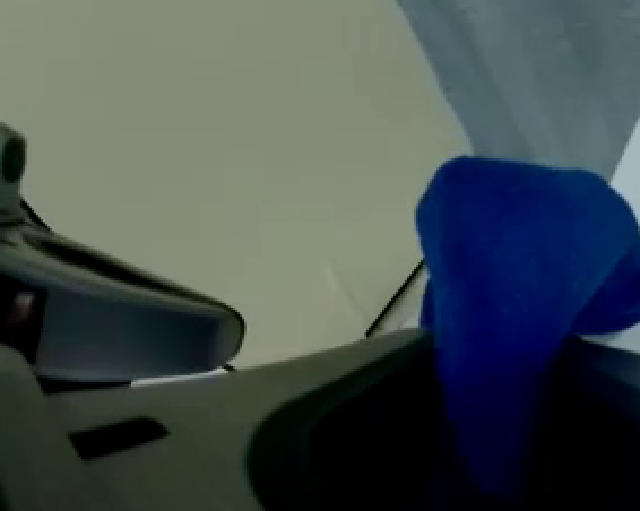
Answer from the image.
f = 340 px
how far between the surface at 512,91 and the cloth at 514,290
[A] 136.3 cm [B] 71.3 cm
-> B
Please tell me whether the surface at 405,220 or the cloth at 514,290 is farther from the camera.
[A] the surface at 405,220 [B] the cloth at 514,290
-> A
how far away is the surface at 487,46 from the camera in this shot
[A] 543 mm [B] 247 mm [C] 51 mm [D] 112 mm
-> A
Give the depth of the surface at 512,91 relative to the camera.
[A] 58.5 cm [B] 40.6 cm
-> A
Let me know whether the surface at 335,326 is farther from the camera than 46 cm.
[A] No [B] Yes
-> B
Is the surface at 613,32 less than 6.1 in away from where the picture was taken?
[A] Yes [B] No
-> B
